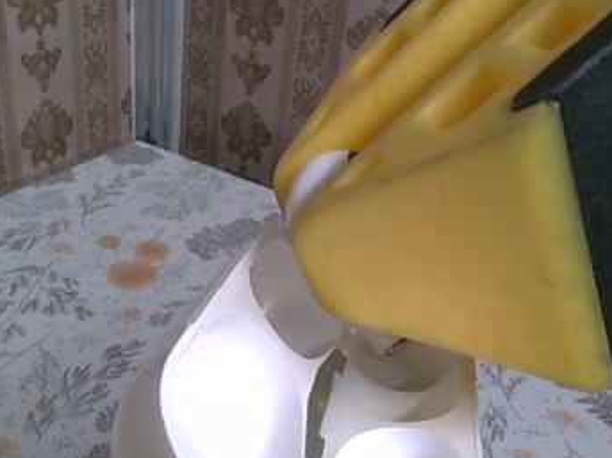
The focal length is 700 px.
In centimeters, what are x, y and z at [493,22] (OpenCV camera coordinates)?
(2.7, -3.0, 10.1)

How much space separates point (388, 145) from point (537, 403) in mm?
465

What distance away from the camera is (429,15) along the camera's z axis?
0.113 meters

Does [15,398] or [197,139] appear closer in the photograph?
[15,398]

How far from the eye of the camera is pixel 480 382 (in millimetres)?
510

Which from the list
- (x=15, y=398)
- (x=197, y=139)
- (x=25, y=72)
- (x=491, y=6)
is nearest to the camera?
(x=491, y=6)

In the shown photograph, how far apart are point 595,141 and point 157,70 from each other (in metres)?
0.806

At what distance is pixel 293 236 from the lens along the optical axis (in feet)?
0.288

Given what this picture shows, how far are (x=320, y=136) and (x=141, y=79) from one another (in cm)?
76.5

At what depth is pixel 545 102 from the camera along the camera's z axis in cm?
6.3

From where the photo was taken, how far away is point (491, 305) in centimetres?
7.6

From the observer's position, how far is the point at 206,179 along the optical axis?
2.467 feet

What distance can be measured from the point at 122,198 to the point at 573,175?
65.6 centimetres

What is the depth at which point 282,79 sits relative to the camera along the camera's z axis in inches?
30.33

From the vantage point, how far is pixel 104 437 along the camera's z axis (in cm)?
42.5

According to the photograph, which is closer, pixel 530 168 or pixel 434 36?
pixel 530 168

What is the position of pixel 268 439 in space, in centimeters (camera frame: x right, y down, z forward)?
(-0.4, 2.3, 7.4)

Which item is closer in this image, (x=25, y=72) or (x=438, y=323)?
(x=438, y=323)

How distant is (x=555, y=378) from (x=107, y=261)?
1.807 ft

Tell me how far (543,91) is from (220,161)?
2.654 ft

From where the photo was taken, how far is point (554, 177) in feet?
0.213

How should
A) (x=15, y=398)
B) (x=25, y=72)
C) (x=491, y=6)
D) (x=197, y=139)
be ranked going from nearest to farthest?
1. (x=491, y=6)
2. (x=15, y=398)
3. (x=25, y=72)
4. (x=197, y=139)

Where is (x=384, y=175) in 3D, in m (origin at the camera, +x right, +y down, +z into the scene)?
(0.009, -0.006, 0.077)
